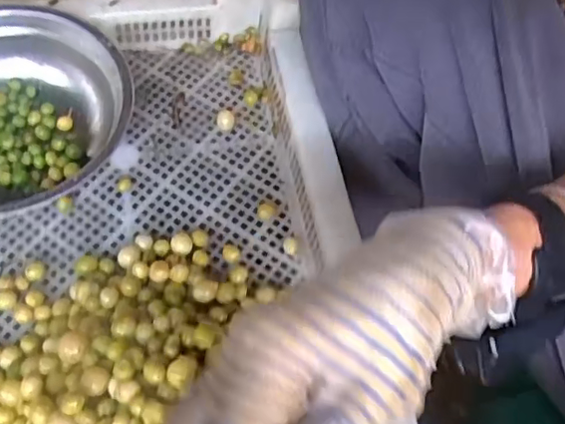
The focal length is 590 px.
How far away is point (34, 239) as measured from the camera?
40.5 centimetres

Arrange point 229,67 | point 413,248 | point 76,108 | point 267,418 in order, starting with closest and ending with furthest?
point 267,418 → point 413,248 → point 76,108 → point 229,67

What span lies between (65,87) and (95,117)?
0.120 ft

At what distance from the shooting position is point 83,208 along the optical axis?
42.3 centimetres

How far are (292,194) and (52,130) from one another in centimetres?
19.4

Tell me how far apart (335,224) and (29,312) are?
0.677 feet

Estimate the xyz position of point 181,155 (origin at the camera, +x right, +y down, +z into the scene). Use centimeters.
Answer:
(-7.8, -4.4, 45.4)

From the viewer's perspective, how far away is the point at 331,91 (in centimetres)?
41.8

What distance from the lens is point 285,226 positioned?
0.423 metres

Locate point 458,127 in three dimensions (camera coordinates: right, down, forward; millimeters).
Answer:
(111, -54, 385)

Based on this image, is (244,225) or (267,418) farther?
(244,225)

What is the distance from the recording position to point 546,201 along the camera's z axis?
305 millimetres

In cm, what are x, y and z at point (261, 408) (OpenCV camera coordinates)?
(-0.7, 6.7, 20.1)

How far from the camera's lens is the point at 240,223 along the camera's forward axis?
0.424 meters

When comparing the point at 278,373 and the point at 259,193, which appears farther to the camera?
the point at 259,193

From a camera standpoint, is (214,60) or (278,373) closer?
(278,373)

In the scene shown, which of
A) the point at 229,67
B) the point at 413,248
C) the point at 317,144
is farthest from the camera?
the point at 229,67

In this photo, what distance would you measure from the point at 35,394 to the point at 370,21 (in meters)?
0.304

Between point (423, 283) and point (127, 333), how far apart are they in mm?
186

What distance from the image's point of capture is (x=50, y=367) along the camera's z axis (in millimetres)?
333

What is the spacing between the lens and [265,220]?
42.4cm

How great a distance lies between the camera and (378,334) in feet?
0.711

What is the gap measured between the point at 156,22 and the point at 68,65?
0.296 feet
